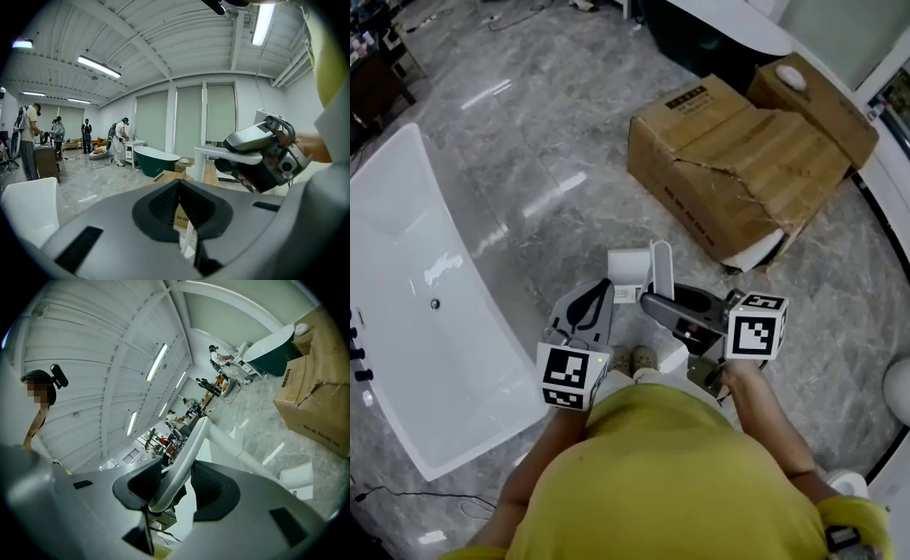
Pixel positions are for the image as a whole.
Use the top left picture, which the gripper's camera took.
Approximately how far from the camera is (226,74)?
1.663m

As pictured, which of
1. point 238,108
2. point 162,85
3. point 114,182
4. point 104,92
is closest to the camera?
point 114,182

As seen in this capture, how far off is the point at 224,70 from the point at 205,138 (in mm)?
1794

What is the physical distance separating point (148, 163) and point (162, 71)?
2.313 m

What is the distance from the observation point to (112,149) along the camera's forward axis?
3.048m

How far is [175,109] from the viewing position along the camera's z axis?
2.345 m

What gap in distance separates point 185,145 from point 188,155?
11.27 inches

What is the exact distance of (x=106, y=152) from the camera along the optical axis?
107.82 inches

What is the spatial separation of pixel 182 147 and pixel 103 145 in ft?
12.597

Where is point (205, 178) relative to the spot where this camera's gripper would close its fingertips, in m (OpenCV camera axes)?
(0.272, 0.334, 0.620)

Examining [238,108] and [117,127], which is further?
[117,127]

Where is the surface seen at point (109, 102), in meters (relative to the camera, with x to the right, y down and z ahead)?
(-3.505, -1.930, 3.432)

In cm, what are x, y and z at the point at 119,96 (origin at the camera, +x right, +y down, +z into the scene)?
(-250.5, -192.6, 300.8)

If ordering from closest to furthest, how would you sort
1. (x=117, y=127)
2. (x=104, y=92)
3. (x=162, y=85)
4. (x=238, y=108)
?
(x=238, y=108) < (x=117, y=127) < (x=162, y=85) < (x=104, y=92)

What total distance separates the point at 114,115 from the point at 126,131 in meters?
1.422

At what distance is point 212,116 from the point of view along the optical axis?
1989 millimetres

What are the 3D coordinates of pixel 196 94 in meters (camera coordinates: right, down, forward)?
(0.570, -1.271, 2.133)

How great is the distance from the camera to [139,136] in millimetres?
2914

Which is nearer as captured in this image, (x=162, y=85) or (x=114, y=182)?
(x=114, y=182)

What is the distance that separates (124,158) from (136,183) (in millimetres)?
1210

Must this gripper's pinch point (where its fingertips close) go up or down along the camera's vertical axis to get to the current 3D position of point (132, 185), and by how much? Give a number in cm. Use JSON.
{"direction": "down", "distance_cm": 88.3}

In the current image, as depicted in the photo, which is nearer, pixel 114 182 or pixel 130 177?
pixel 114 182

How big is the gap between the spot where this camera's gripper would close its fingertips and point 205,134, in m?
2.041

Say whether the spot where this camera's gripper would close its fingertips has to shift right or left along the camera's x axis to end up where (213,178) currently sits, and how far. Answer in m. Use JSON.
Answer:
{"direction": "right", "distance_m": 0.348}

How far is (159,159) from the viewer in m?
1.692

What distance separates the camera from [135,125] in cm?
298.4

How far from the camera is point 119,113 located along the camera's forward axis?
10.622 ft
